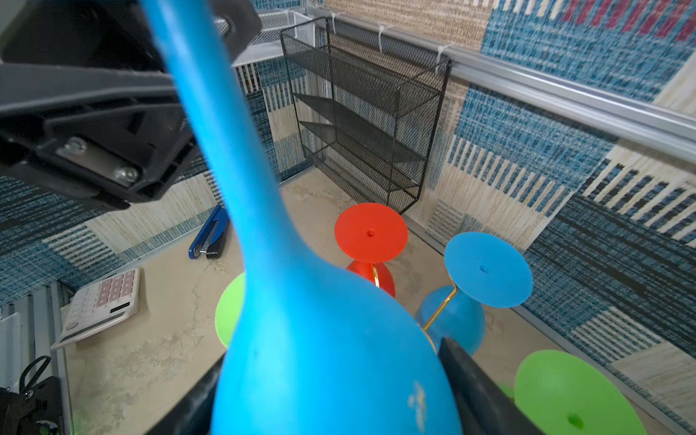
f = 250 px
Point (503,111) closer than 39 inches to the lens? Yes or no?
Yes.
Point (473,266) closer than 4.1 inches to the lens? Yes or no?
No.
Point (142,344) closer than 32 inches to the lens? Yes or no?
Yes.
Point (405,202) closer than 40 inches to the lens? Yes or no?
Yes.
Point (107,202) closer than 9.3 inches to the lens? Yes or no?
Yes.
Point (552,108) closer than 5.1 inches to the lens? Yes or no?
No.
